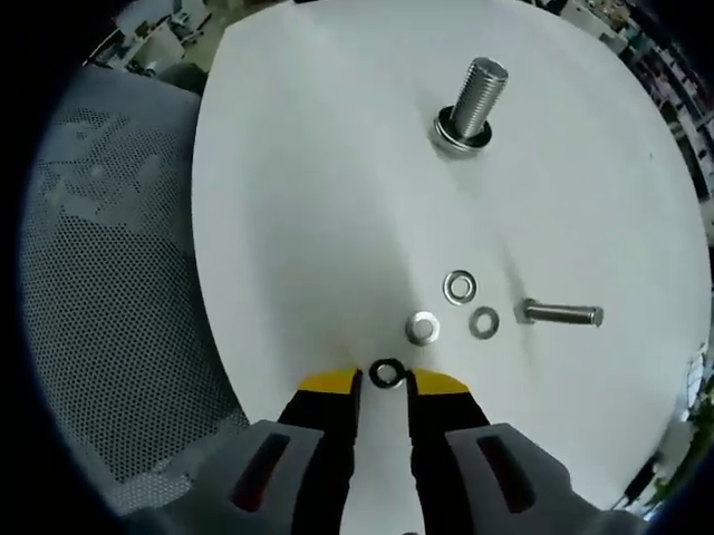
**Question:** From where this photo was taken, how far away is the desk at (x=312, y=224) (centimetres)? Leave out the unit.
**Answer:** 12.9

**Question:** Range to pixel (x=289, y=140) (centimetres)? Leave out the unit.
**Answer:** 13.6

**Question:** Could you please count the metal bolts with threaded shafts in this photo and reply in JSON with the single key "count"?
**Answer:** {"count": 2}

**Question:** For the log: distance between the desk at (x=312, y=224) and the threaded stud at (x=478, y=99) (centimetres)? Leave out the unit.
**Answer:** 11.2

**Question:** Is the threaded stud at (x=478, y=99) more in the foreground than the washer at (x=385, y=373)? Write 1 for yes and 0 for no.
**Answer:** 1

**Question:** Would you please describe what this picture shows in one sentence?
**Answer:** A gripper with yellow-tipped fingers is positioned over a white table holding metal bolts and several small rings or washers.

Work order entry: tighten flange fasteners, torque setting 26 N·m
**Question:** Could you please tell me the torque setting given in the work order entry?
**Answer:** The torque setting is 26 N·m.

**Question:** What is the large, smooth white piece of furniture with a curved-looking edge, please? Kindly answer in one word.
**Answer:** Table

